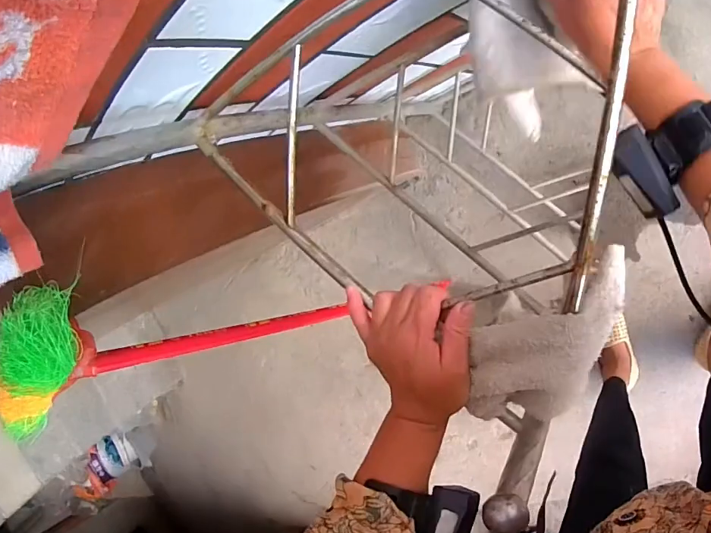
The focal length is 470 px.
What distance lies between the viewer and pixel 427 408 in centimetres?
34.0

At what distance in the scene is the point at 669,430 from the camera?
87.5cm

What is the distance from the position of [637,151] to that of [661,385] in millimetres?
845

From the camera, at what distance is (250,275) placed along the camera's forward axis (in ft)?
4.928

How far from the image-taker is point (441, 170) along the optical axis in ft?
3.342

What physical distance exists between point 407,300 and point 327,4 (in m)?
0.248

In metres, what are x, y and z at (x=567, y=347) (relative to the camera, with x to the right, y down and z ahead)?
(0.144, 0.056, 0.293)

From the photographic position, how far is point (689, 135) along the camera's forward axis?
0.801 ft

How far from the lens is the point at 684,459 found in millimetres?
873

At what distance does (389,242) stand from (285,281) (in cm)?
37.8

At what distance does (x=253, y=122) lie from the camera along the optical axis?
490mm

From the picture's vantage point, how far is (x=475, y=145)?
3.006ft

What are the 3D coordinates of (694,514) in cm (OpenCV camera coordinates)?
(17.9, 14.3, 18.1)

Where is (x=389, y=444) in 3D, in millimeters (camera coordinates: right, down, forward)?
(21, 139, 350)

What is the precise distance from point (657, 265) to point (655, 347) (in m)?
0.199

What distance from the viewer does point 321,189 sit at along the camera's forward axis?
0.798m
